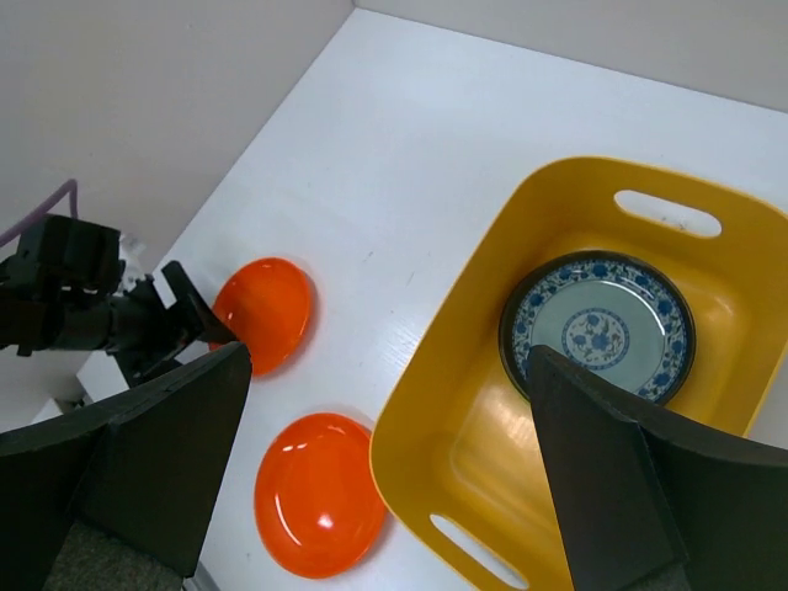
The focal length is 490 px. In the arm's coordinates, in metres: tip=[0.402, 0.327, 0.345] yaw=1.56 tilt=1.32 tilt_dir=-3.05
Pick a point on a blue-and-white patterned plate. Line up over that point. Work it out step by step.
Blue-and-white patterned plate: at (600, 307)
Spot straight below the gripper: (541, 458)
Gap right in the picture ≈ 0.067 m
Gap up in the picture ≈ 0.118 m
Picture right, in the arm's axes = (cos(yaw), sin(yaw)) = (cos(1.56), sin(1.56)) = (0.011, 1.000)
Picture up, in the arm's axes = (-sin(yaw), cos(yaw)) = (-1.000, 0.011)
Move = gap right × picture right + gap up × picture up = 0.067 × (0.011, 1.000) + 0.118 × (-1.000, 0.011) = (-0.117, 0.068) m
Target = tip + move = (0.402, 0.327) + (-0.117, 0.068) = (0.285, 0.395) m
Length of the move = √((-0.117)² + 0.068²) = 0.135 m
Already lined up (within 0.02 m)? 0.135 ≥ 0.02, so no
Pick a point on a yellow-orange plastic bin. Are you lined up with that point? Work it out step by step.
Yellow-orange plastic bin: at (456, 446)
Spot straight below the gripper: (541, 458)
Gap right in the picture ≈ -0.077 m
Gap up in the picture ≈ 0.013 m
Picture right, in the arm's axes = (cos(yaw), sin(yaw)) = (cos(1.56), sin(1.56)) = (0.011, 1.000)
Picture up, in the arm's axes = (-sin(yaw), cos(yaw)) = (-1.000, 0.011)
Move = gap right × picture right + gap up × picture up = -0.077 × (0.011, 1.000) + 0.013 × (-1.000, 0.011) = (-0.014, -0.077) m
Target = tip + move = (0.402, 0.327) + (-0.014, -0.077) = (0.388, 0.250) m
Length of the move = √((-0.014)² + (-0.077)²) = 0.078 m
Lined up (within 0.02 m)? 0.078 ≥ 0.02, so no
